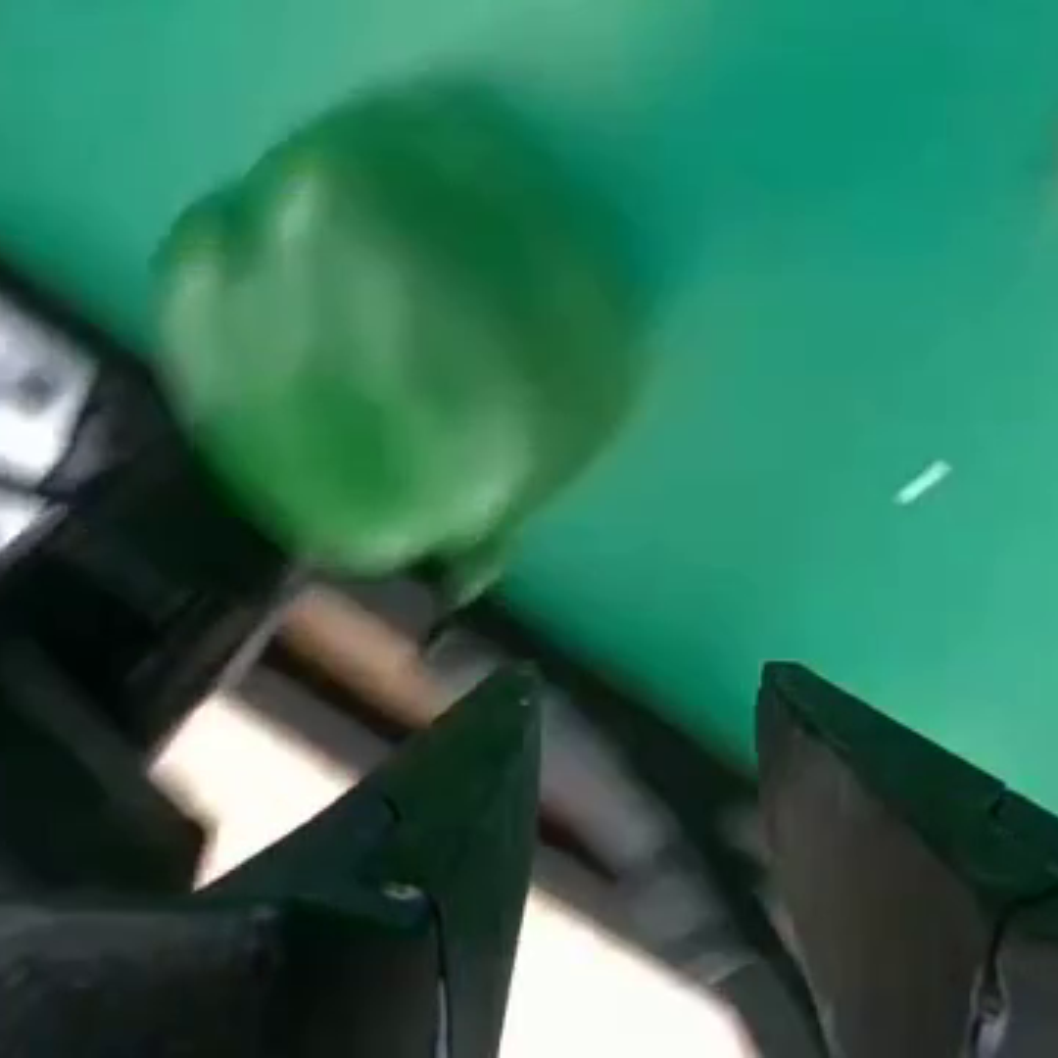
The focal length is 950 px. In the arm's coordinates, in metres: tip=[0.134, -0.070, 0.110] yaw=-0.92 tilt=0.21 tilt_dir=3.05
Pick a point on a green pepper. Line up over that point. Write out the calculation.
Green pepper: pixel (401, 310)
Spot straight below the gripper: (653, 358)
Gap right in the picture ≈ -0.046 m
Gap up in the picture ≈ 0.022 m
Picture right, in the arm's axes = (cos(yaw), sin(yaw)) = (cos(-0.92), sin(-0.92)) = (0.606, -0.796)
Picture up, in the arm's axes = (-sin(yaw), cos(yaw)) = (0.796, 0.606)
Move = gap right × picture right + gap up × picture up = -0.046 × (0.606, -0.796) + 0.022 × (0.796, 0.606) = (-0.010, 0.050) m
Goal = tip + move = (0.134, -0.070) + (-0.010, 0.050) = (0.124, -0.020) m
Length of the move = √((-0.010)² + 0.050²) = 0.051 m
Lined up already (within 0.02 m)? 0.051 ≥ 0.02, so no
